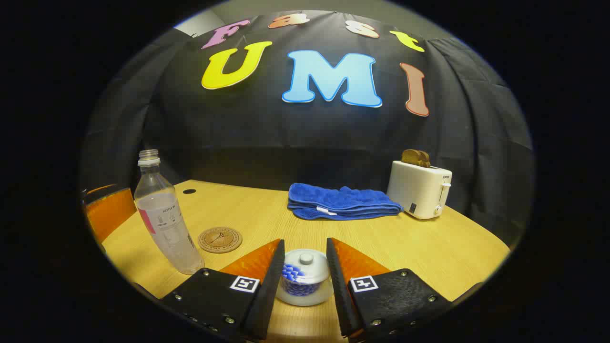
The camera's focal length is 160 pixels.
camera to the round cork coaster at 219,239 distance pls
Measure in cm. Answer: ~24.0 cm
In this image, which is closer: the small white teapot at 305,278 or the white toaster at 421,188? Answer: The small white teapot
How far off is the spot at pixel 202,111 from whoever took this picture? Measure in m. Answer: ~0.531 m
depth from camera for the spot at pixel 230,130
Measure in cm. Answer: ~55.8 cm
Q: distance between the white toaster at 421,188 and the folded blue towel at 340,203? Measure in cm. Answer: ~24.6 cm
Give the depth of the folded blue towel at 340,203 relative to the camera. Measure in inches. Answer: ~17.0 in
